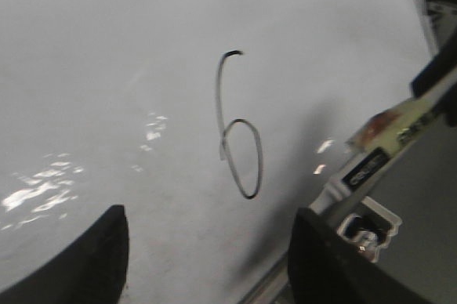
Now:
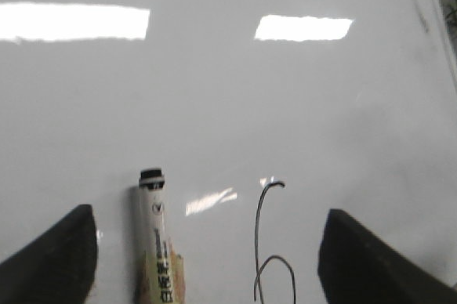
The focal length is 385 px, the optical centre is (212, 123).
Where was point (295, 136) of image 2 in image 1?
[247, 1]
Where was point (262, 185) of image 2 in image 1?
[218, 52]
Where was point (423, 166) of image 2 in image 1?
[372, 29]
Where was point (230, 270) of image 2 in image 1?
[196, 134]
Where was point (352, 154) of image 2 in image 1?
[304, 19]
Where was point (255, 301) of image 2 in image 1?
[222, 160]
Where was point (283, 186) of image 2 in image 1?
[241, 54]
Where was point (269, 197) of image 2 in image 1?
[226, 63]
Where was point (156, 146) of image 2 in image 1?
[98, 13]
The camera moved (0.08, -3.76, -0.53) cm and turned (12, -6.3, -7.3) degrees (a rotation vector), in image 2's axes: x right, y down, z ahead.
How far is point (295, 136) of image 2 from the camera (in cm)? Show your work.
Match in image 1: (247, 1)
Lens distortion: small
Without the rotation = (247, 1) rotated by (-12, 6.3, 7.3) degrees = (298, 92)
Disparity in y = 92 - 136 = -44 px
Pixels from centre = 92 - 123 = -31 px
Depth = (focal length · move down - pixels from centre · move ahead) / disparity = (385 · (-3.76) - (-31) · (-0.53)) / (-44) = (-1447.6 - 16.43) / (-44) = -1464.03 / (-44) = 33.3 cm
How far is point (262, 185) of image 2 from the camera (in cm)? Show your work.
Match in image 1: (218, 52)
Lens distortion: small
Without the rotation = (218, 52) rotated by (-12, 6.3, 7.3) degrees = (264, 137)
Disparity in y = 137 - 185 = -48 px
Pixels from centre = 137 - 123 = 14 px
Depth = (focal length · move down - pixels from centre · move ahead) / disparity = (385 · (-3.76) - 14 · (-0.53)) / (-48) = (-1447.6 - (-7.42)) / (-48) = -1440.18 / (-48) = 30.0 cm
